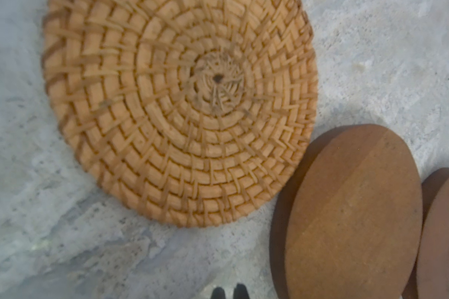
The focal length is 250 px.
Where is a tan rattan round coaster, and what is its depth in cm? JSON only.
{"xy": [180, 71], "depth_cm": 8.6}
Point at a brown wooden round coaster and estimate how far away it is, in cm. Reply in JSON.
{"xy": [346, 228], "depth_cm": 12.1}
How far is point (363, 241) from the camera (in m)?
0.127
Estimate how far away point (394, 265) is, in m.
0.141
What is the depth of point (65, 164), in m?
0.077
